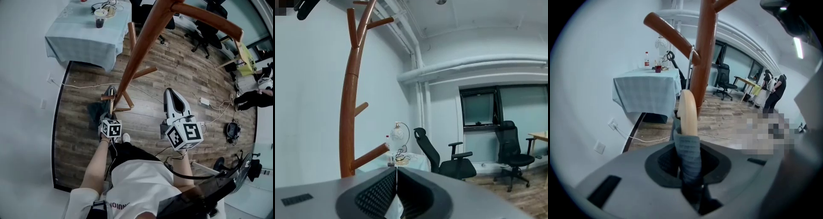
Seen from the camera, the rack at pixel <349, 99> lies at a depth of 0.16 m.
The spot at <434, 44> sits 1.77 m from the camera.
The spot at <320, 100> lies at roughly 0.53 m from the camera.
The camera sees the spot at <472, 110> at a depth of 1.86 m.
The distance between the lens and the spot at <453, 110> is 1.71 m.
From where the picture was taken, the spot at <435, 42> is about 1.76 m away.
